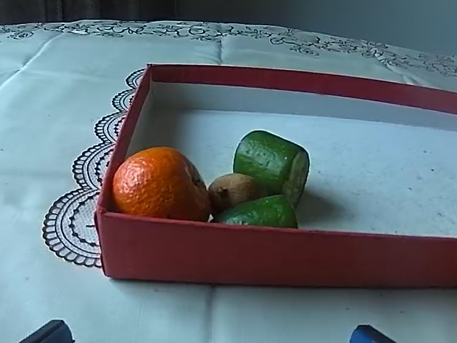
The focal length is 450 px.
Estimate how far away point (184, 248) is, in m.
0.17
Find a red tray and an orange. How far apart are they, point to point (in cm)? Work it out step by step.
Red tray: at (408, 166), depth ≈ 28.2 cm
Orange: at (156, 183), depth ≈ 17.4 cm
Gap across the image ≈ 15.6 cm
Depth gap = 28.2 − 17.4 = 10.8 cm
Total distance = √(gap across the image² + depth gap²) = √(15.6² + 10.8²) = 19.0 cm
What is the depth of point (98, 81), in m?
0.37
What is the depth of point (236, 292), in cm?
18.4
